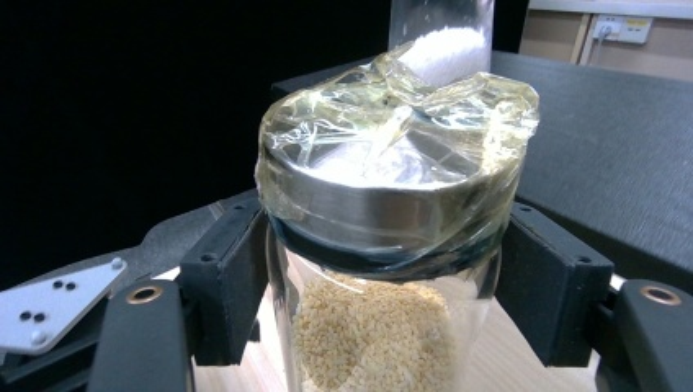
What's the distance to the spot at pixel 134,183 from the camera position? 1205 millimeters
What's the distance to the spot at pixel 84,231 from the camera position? 1182 millimeters
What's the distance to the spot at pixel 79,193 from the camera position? 1121 millimeters
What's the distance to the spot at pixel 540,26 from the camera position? 1525 millimeters
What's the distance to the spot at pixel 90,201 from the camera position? 1153 millimeters
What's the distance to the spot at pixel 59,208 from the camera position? 1109 millimeters
